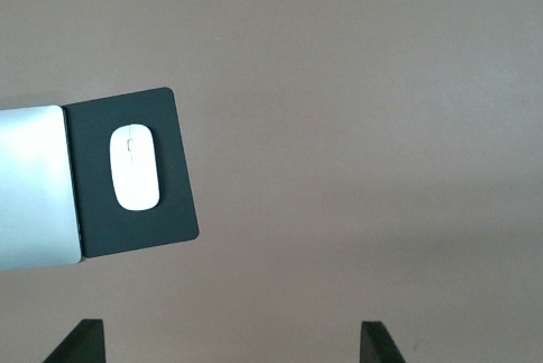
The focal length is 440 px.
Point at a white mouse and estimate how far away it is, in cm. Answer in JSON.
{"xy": [135, 174], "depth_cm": 57.7}
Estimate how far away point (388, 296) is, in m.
0.61
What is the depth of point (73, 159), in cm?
58.1
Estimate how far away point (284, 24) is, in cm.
57.9
